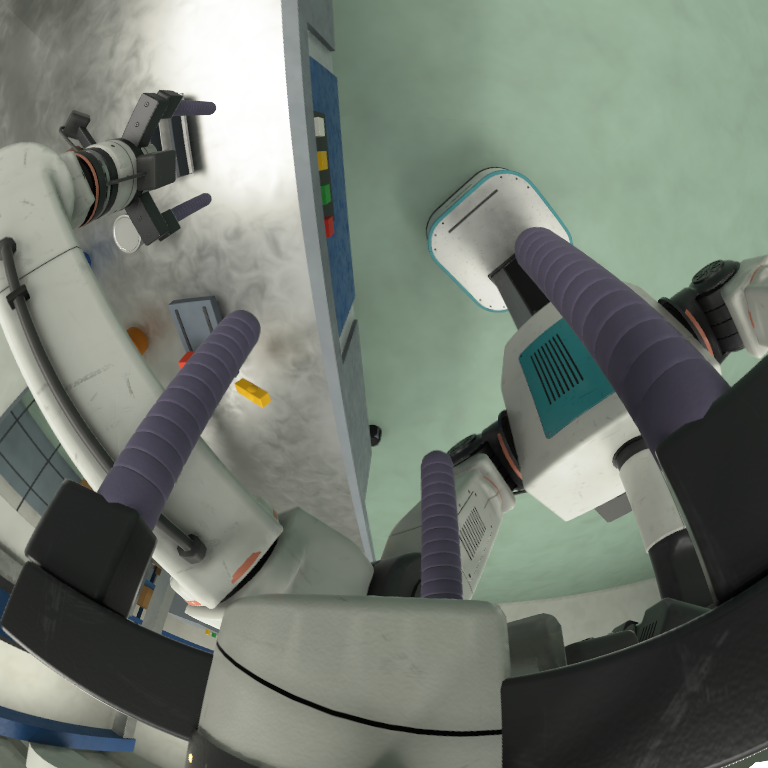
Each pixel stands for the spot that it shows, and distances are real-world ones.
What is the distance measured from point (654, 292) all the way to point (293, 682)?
2113 millimetres

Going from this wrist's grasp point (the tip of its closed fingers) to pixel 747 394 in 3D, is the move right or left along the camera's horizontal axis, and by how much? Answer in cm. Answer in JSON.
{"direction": "right", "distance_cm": 3.8}

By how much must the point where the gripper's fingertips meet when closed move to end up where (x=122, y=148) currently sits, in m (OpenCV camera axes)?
(-0.220, -0.178, 0.032)

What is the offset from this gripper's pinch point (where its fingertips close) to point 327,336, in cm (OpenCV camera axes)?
(-13.2, -9.1, 59.9)

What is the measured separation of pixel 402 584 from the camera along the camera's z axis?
0.189 meters

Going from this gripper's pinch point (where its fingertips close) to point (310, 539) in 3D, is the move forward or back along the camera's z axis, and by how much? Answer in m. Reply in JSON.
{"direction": "forward", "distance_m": 0.035}

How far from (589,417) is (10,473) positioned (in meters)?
5.654

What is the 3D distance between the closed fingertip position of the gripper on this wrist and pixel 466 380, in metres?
1.843

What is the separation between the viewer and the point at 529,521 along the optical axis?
291.1cm

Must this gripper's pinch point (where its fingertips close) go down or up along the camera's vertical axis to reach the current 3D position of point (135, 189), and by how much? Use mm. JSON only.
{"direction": "up", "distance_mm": 153}

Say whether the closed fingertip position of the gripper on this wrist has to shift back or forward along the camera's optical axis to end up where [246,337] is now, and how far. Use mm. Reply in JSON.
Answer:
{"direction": "back", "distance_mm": 22}

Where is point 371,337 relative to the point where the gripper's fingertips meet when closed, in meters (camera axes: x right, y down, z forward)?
(-0.074, -0.233, 1.659)

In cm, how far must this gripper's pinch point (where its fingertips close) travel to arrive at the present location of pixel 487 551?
30.1

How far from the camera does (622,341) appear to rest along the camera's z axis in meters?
0.048

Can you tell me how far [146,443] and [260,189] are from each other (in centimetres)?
64.5

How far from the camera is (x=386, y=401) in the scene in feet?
6.813

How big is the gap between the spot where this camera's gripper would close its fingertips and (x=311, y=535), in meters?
0.116

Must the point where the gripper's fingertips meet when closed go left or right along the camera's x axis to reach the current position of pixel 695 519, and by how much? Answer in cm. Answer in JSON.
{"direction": "right", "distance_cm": 2.8}

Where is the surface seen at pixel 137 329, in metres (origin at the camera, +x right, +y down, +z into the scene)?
(-0.688, -0.152, 0.773)

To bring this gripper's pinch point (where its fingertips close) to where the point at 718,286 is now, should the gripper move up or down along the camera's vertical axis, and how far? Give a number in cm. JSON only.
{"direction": "up", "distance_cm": 11.2}
